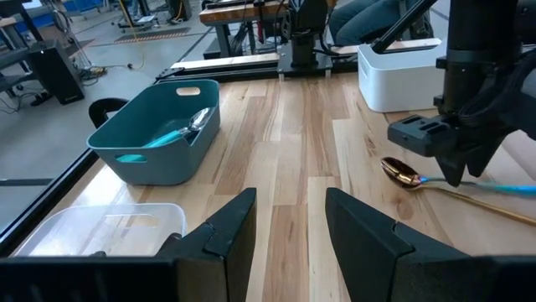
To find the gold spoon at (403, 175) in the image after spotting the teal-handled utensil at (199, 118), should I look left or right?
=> right
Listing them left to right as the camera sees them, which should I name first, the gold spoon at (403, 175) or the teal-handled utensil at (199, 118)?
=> the teal-handled utensil
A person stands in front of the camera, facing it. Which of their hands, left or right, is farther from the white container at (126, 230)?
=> left
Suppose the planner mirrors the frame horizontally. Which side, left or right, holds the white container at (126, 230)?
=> right
